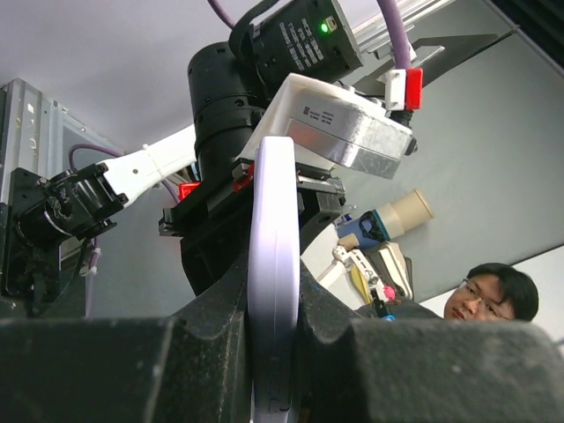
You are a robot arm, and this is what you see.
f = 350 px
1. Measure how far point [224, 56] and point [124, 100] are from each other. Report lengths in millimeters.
534 millimeters
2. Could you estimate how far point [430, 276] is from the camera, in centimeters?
230.3 centimeters
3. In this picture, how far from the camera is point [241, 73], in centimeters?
23.1 centimeters
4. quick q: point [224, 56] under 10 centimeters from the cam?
no
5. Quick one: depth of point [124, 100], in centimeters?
68.2 centimeters
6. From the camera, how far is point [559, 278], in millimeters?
1959 millimeters
